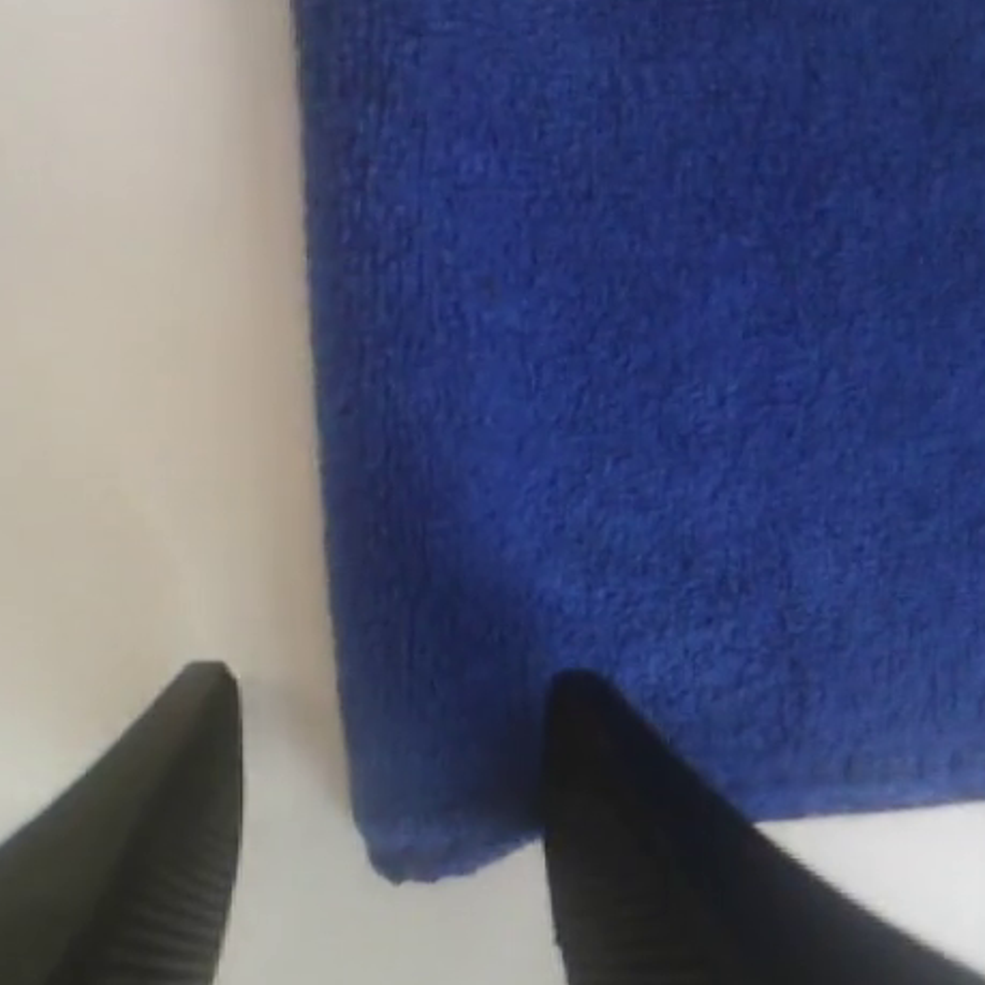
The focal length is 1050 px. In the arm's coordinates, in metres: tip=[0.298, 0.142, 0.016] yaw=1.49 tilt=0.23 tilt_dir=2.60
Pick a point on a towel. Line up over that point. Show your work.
Towel: pixel (698, 286)
Going straight down, the gripper lands at: (384, 740)
Gap right in the picture ≈ 0.036 m
Gap up in the picture ≈ 0.053 m
Picture right, in the arm's axes = (cos(yaw), sin(yaw)) = (cos(1.49), sin(1.49)) = (0.081, 0.997)
Picture up, in the arm's axes = (-sin(yaw), cos(yaw)) = (-0.997, 0.081)
Move = gap right × picture right + gap up × picture up = 0.036 × (0.081, 0.997) + 0.053 × (-0.997, 0.081) = (-0.050, 0.040) m
New position = tip + move = (0.298, 0.142) + (-0.050, 0.040) = (0.248, 0.182) m
Length of the move = √((-0.050)² + 0.040²) = 0.064 m
Lined up already (within 0.02 m)? 0.064 ≥ 0.02, so no
